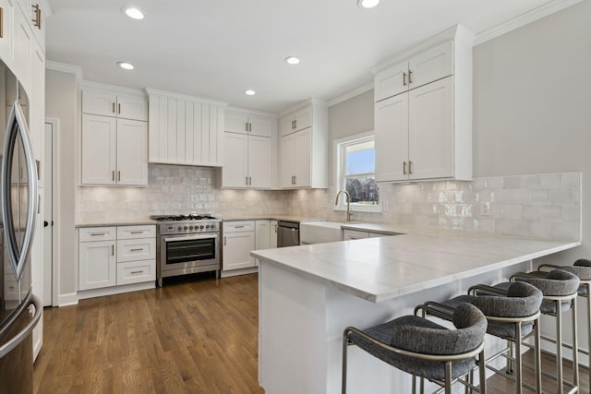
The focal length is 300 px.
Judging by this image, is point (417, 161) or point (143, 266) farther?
point (143, 266)

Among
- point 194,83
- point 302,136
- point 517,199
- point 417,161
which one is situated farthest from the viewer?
point 302,136

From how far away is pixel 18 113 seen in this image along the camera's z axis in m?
1.17

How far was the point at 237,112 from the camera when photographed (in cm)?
502

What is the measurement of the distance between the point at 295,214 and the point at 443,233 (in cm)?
299

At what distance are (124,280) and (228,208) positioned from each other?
1.94 metres

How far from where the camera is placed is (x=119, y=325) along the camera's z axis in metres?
2.84

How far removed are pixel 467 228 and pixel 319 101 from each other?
2749mm

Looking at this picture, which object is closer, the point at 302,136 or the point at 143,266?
the point at 143,266

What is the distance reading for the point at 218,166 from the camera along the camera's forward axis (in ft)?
15.6

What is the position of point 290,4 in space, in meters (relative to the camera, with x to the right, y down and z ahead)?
(-0.04, -1.45, 2.28)

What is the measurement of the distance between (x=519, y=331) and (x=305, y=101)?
4.00 meters

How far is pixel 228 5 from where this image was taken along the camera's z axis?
90.8 inches

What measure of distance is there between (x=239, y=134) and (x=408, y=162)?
117 inches

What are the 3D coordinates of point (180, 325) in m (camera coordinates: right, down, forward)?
(-1.07, 1.20, 2.84)

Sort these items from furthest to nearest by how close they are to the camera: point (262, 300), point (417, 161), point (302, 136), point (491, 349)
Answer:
point (302, 136) → point (417, 161) → point (491, 349) → point (262, 300)

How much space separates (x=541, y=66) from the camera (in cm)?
234

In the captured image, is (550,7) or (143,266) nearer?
(550,7)

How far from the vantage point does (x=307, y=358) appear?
54.8 inches

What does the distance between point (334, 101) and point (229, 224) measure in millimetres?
2419

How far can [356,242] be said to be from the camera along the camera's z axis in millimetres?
2086

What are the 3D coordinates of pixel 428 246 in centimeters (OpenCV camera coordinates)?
(86, 32, 195)

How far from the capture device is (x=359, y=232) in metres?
3.20
